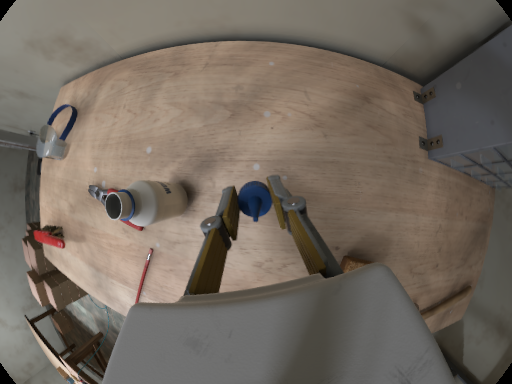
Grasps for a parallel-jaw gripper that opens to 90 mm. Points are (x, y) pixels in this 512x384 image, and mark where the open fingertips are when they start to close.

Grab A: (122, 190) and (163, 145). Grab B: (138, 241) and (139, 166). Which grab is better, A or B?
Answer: B

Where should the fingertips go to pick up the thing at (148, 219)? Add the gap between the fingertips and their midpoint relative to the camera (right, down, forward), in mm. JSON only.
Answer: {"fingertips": [[126, 177], [143, 227]], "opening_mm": 61, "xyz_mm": [-135, 11, 175]}

